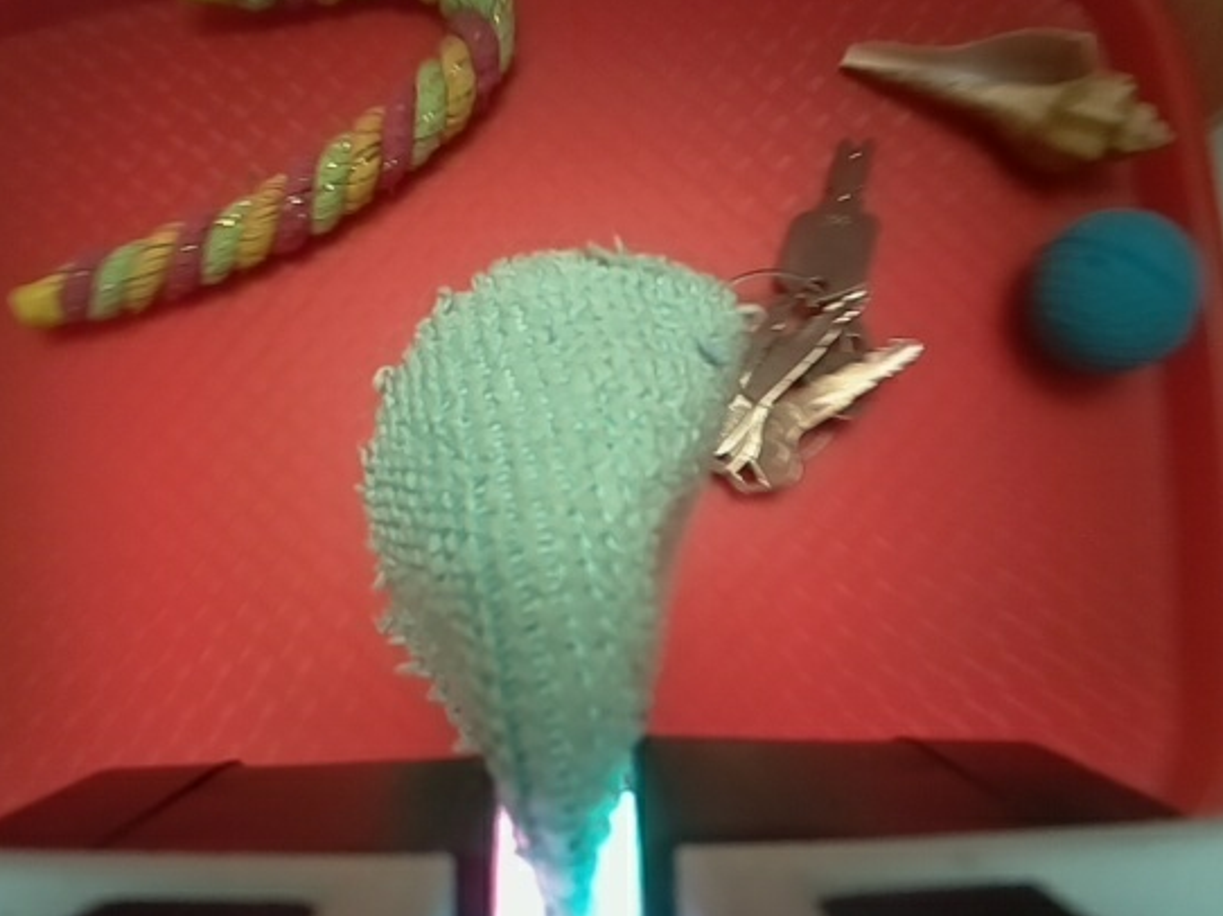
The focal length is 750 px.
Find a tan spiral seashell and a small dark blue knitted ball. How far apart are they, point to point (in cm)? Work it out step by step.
Tan spiral seashell: at (1012, 93), depth ≈ 19.0 cm
Small dark blue knitted ball: at (1111, 287), depth ≈ 17.4 cm
Difference across the image ≈ 6.1 cm
Depth difference = 19.0 - 17.4 = 1.6 cm
Straight-line distance = √(difference across the image² + depth difference²) = √(6.1² + 1.6²) = 6.3 cm
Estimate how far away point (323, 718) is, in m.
0.203
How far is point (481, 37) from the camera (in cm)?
19.1
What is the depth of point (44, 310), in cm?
19.5
